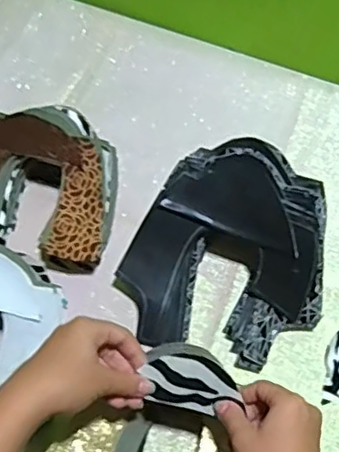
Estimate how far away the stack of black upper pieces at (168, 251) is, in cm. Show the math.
Edges: (248, 137), (248, 371)
Physical size: about 23.7 cm
Apparent size = 371 - 137 = 234 px
Focal length: about 600 px
Depth = focal length * physical size / apparent size = 600 * 23.7 / 234 = 60.8 cm
